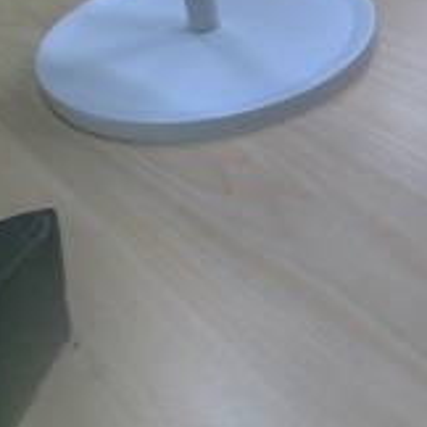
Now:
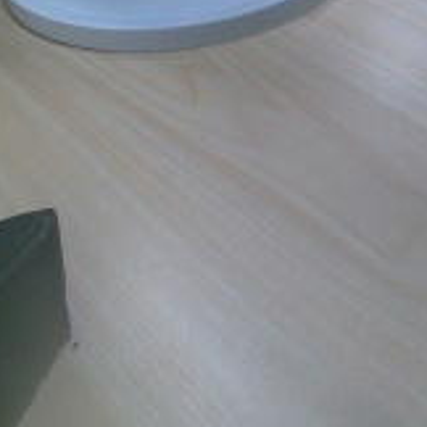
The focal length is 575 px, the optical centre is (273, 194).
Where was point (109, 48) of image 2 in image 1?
[143, 140]
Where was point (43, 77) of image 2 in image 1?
[81, 170]
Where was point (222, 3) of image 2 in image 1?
[251, 93]
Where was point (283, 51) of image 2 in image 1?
[311, 138]
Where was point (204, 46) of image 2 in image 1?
[234, 135]
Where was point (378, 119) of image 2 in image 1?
[408, 208]
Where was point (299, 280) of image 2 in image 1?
[341, 381]
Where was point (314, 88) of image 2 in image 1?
[344, 176]
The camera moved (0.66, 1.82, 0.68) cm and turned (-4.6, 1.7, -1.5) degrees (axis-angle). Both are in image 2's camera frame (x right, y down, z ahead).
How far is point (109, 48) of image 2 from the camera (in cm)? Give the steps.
Match in image 1: (143, 140)
Lens distortion: small
Without the rotation = (143, 140) rotated by (4.6, -1.7, 1.5) degrees = (125, 89)
Disparity in y = 89 - 48 = 41 px
Pixels from centre = 89 - 194 = -105 px
Depth = (focal length * move down - pixels from centre * move ahead) / disparity = (575 * 1.82 - (-105) * 0.68) / 41 = (1046.5 - (-71.4)) / 41 = 1117.9 / 41 = 27.3 cm
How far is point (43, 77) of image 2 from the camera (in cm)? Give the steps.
Match in image 1: (81, 170)
Lens distortion: small
Without the rotation = (81, 170) rotated by (4.6, -1.7, 1.5) degrees = (62, 118)
Disparity in y = 118 - 77 = 41 px
Pixels from centre = 118 - 194 = -76 px
Depth = (focal length * move down - pixels from centre * move ahead) / disparity = (575 * 1.82 - (-76) * 0.68) / 41 = (1046.5 - (-51.68)) / 41 = 1098.18 / 41 = 26.8 cm
